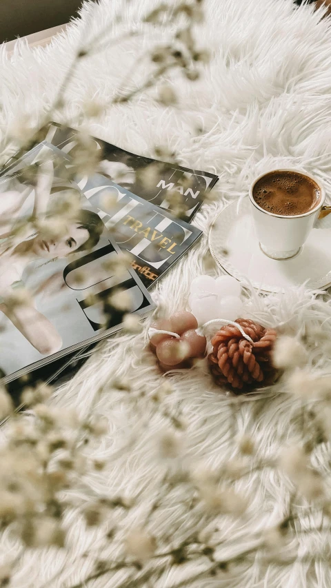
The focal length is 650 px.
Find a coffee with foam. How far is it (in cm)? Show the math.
Location: (286, 193)
Opposite edges: (252, 191), (320, 196)
Size in pixels = √((320 - 252)² + (196 - 191)²) = 68 px
Actual size ≈ 5.7 cm
Depth = focal length × actual size / size in pixels = 650 × 5.7 / 68 = 54.5 cm
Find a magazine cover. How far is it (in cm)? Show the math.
Location: (141, 172)
Opposite edges: (41, 131), (202, 198)
Size in pixels = √((202 - 41)² + (198 - 131)²) = 174 px
Actual size ≈ 17.4 cm
Depth = focal length × actual size / size in pixels = 650 × 17.4 / 174 = 65.0 cm
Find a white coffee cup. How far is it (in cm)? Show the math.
Location: (284, 226)
Opposite edges: (269, 256), (307, 173)
Size in pixels = √((307 - 269)² + (256 - 173)²) = 91 px
Actual size ≈ 7.6 cm
Depth = focal length × actual size / size in pixels = 650 × 7.6 / 91 = 54.3 cm
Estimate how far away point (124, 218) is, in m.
0.617
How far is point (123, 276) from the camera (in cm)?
56.2
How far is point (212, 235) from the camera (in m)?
0.590
